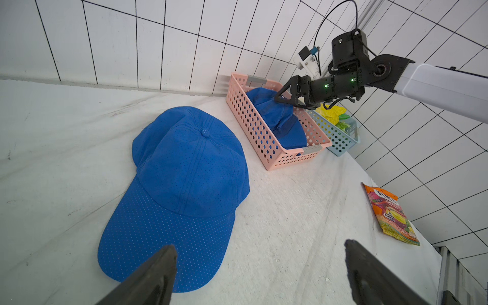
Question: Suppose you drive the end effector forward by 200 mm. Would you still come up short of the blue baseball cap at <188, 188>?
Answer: No.

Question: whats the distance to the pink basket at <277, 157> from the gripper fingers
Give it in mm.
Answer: ~296 mm.

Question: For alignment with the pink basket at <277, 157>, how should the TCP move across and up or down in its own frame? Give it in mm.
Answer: Right by 55 mm and down by 92 mm.

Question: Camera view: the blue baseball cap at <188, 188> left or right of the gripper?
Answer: Left.

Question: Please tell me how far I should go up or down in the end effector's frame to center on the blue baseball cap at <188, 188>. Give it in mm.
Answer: Down by 54 mm.

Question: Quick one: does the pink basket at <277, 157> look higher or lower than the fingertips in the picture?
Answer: Higher.

